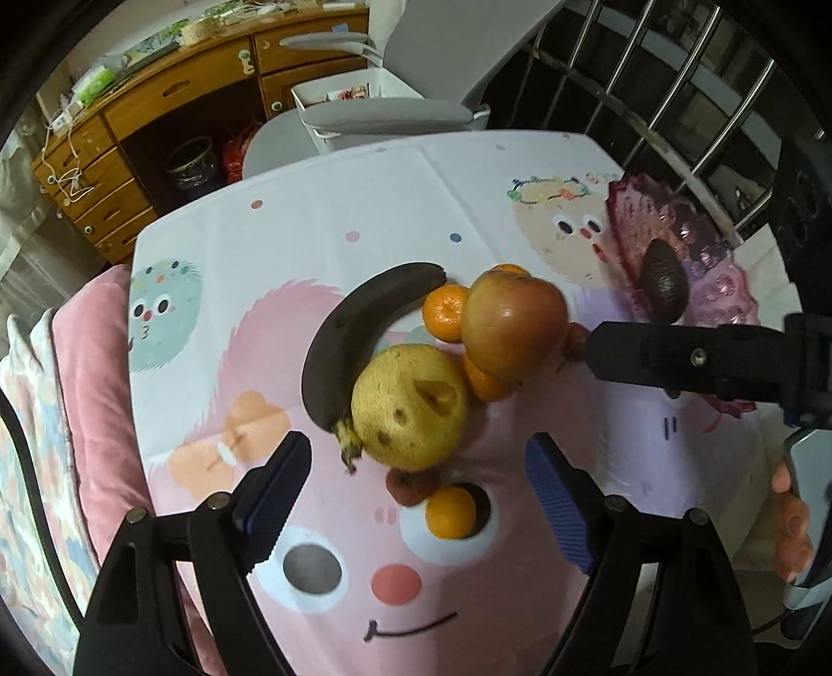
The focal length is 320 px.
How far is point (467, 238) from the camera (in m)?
0.27
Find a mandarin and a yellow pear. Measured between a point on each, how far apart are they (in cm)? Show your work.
Mandarin: at (445, 315), depth ≈ 21.1 cm
Yellow pear: at (408, 403), depth ≈ 15.6 cm
Gap across the image ≈ 5.5 cm
Depth gap = 21.1 - 15.6 = 5.5 cm
Total distance = sqrt(gap across the image^2 + depth gap^2) = sqrt(5.5^2 + 5.5^2) = 7.8 cm
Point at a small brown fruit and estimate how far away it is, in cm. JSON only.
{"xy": [411, 484], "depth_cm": 17.8}
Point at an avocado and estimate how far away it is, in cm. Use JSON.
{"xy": [663, 284], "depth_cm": 22.1}
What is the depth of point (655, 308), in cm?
23.4
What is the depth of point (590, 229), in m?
0.30
